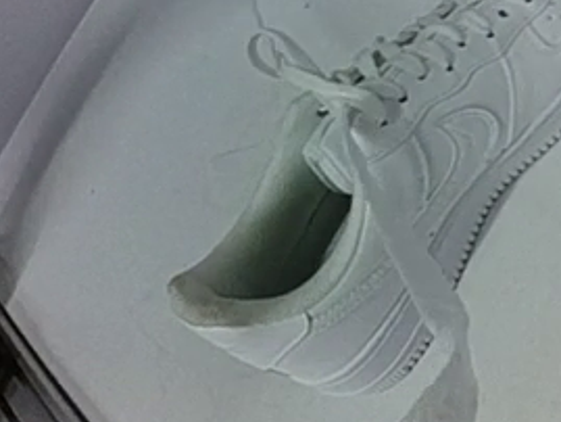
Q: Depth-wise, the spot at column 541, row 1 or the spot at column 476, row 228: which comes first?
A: the spot at column 541, row 1
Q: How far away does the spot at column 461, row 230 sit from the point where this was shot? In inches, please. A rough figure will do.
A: ~13 inches
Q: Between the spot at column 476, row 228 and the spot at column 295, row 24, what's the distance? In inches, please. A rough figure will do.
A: ~9 inches
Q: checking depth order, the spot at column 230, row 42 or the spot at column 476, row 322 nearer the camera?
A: the spot at column 476, row 322
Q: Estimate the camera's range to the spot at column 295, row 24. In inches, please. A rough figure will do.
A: ~20 inches
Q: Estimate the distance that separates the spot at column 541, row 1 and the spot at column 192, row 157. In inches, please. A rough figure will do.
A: ~11 inches
